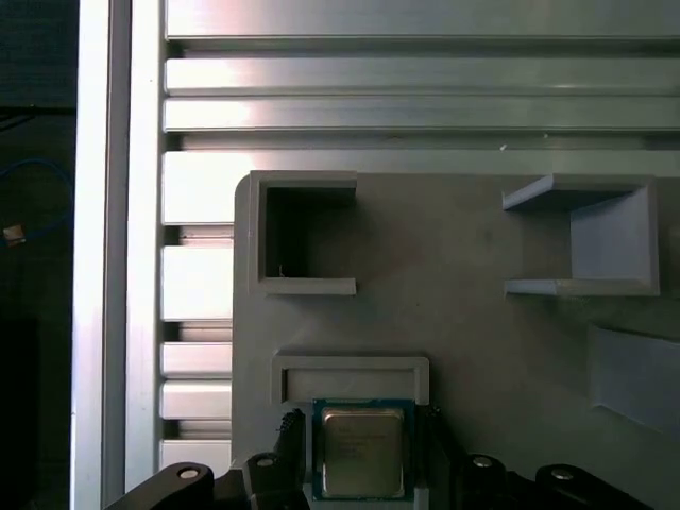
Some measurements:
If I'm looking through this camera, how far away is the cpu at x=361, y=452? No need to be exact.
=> 15 centimeters
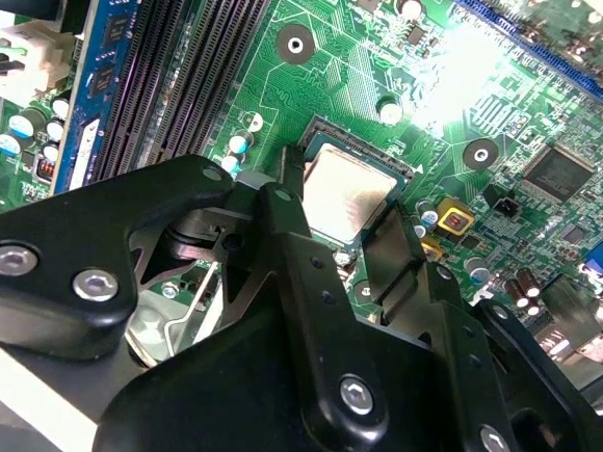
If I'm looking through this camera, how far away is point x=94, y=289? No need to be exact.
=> 6 centimeters
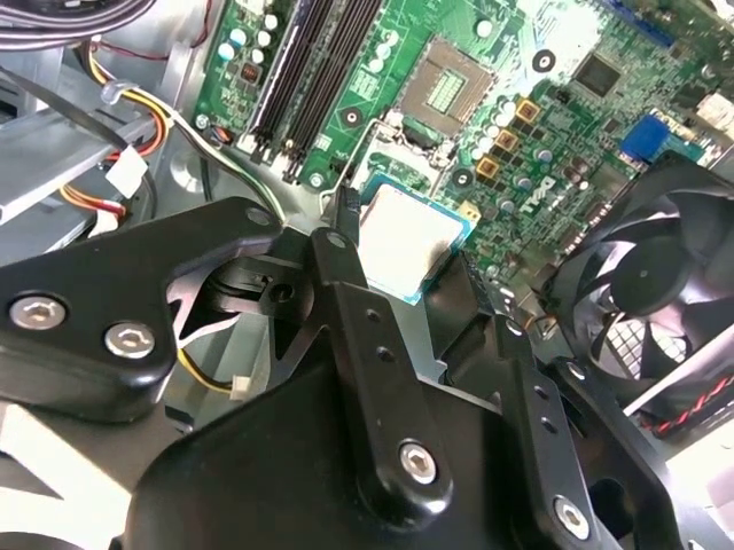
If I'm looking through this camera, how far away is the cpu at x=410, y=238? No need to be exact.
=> 15 centimeters
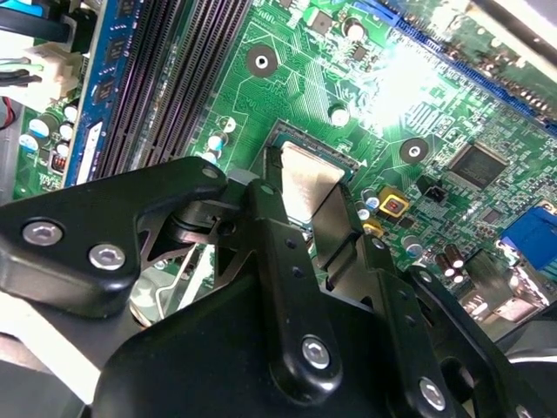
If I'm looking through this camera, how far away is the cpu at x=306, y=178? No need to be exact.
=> 15 centimeters
